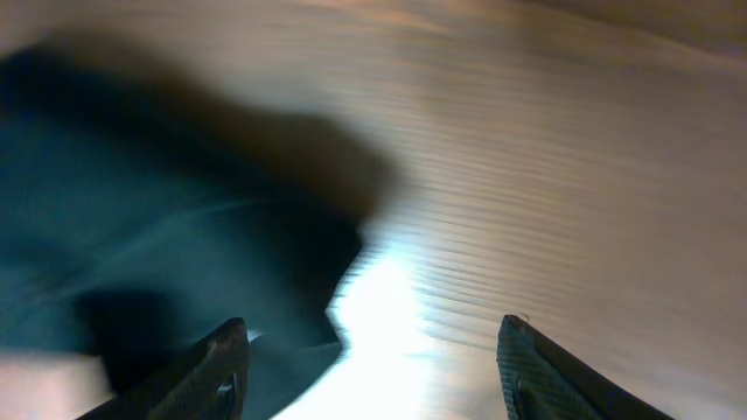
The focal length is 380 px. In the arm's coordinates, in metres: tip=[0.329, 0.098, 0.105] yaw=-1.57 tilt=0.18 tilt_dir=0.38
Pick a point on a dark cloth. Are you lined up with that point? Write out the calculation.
Dark cloth: at (161, 243)
Going straight down, the gripper lands at: (385, 216)
Offset right in the image ≈ -0.107 m
Offset up in the image ≈ -0.006 m
Image right, in the arm's axes = (cos(yaw), sin(yaw)) = (cos(-1.57), sin(-1.57)) = (0.001, -1.000)
Image up, in the arm's axes = (-sin(yaw), cos(yaw)) = (1.000, 0.001)
Move = offset right × image right + offset up × image up = -0.107 × (0.001, -1.000) + (-0.006) × (1.000, 0.001) = (-0.006, 0.107) m
Target = tip + move = (0.329, 0.098) + (-0.006, 0.107) = (0.323, 0.205) m
Distance to move = √((-0.006)² + 0.107²) = 0.107 m
Lined up (within 0.02 m)? 0.107 ≥ 0.02, so no
